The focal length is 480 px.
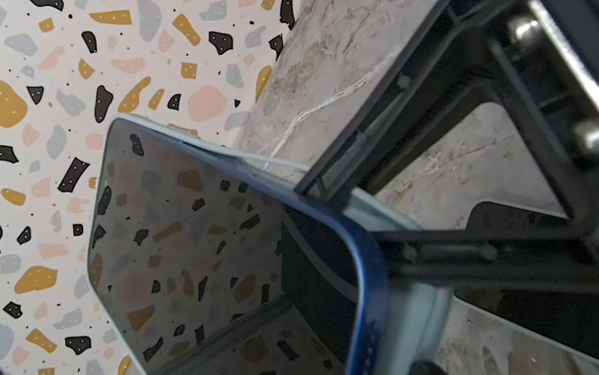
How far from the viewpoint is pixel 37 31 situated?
1.859 feet

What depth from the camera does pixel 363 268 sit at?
0.10 metres

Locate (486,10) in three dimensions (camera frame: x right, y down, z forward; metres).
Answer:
(0.035, -0.032, 0.097)

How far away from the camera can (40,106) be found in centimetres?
60.0

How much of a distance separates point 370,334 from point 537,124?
0.156ft

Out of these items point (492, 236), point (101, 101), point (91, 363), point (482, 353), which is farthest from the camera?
point (91, 363)

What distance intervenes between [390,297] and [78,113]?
2.064 ft

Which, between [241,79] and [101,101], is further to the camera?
[241,79]

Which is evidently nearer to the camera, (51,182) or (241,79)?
(51,182)

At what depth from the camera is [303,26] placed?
2.226 ft

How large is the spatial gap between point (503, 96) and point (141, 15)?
62.0 centimetres

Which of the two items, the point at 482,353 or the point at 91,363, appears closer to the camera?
the point at 482,353

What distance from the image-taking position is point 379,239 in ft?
0.36

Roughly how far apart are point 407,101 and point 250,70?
654 millimetres

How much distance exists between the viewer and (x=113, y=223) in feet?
0.62

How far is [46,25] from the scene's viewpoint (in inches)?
22.40

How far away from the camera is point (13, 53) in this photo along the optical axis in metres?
0.56

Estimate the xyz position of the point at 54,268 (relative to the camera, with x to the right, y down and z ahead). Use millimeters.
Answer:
(-370, 116, 682)

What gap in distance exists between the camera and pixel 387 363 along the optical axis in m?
0.11

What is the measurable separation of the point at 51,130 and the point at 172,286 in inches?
21.96

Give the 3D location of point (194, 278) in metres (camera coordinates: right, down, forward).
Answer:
(-0.035, 0.027, 0.153)

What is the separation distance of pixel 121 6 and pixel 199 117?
19.6cm

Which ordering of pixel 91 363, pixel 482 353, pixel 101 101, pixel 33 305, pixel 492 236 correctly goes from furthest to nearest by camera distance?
pixel 91 363
pixel 33 305
pixel 101 101
pixel 482 353
pixel 492 236
